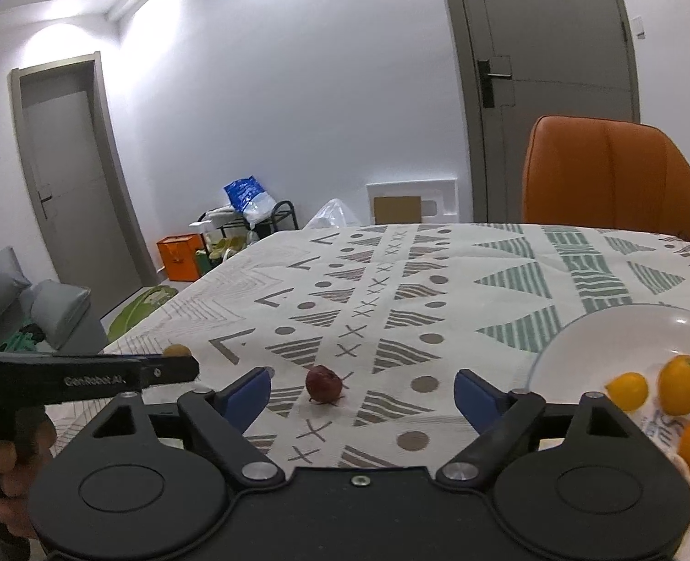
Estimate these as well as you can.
The z-distance from the camera to the orange chair near (613, 176) is 531 mm.
The segment joining the glossy white ceramic-looking bowl near (581, 337) and the orange chair near (613, 176) has a length of 606 mm.
In terms of distance to the camera, between the glossy white ceramic-looking bowl near (581, 337) and pixel (79, 381) the larger belongs to the glossy white ceramic-looking bowl near (581, 337).
The image puts the small dark red fruit near (323, 383) at a depth of 215 mm.
The Euclidean distance from the small dark red fruit near (323, 383) to pixel (391, 195) measures 1539 mm.
Depth comparison of pixel (391, 195) and pixel (584, 208): the farther is pixel (391, 195).
Pixel (523, 101) appears at a camera distance of 1223 mm.
Out of pixel (315, 174) and pixel (101, 297), the one further from the camera is pixel (101, 297).
